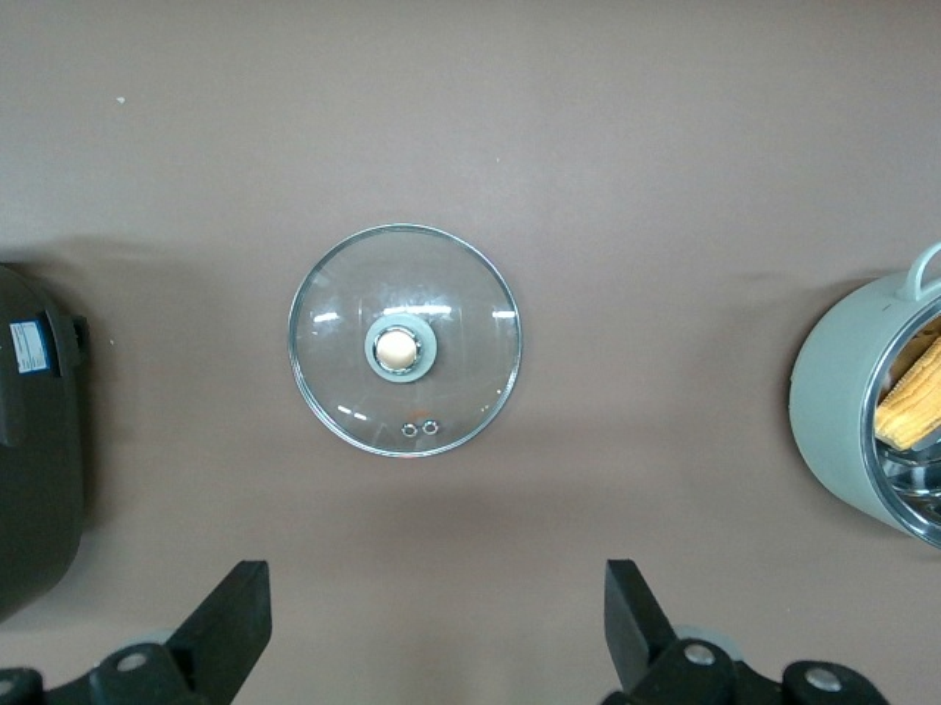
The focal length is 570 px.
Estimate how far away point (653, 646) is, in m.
0.114
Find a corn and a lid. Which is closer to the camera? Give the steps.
Corn: pixel (910, 400), depth ≈ 51.0 cm
Lid: pixel (338, 338), depth ≈ 58.5 cm
Comparison: 51.0 < 58.5
Closer to the camera: corn
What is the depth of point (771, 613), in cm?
61.2
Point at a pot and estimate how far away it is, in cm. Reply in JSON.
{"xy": [838, 413], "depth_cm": 49.0}
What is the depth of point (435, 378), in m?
0.588
